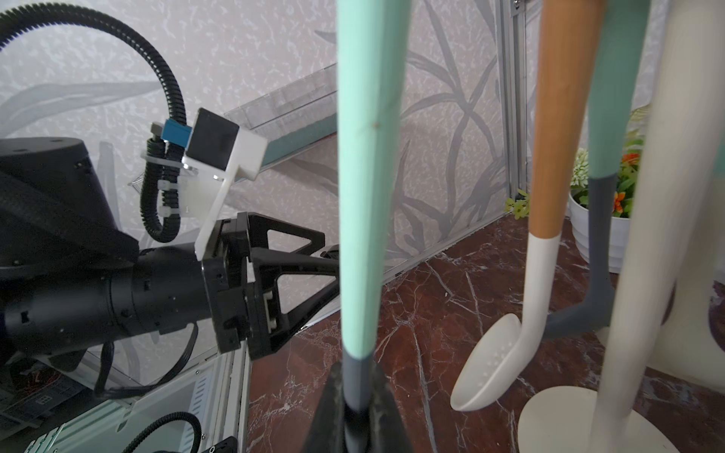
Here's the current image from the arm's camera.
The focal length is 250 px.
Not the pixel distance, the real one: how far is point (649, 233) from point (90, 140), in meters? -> 0.62 meters
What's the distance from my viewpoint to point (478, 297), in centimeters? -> 45 centimeters
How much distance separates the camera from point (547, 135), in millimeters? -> 112 millimeters
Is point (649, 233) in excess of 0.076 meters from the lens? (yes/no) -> yes
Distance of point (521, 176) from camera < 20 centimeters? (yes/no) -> no
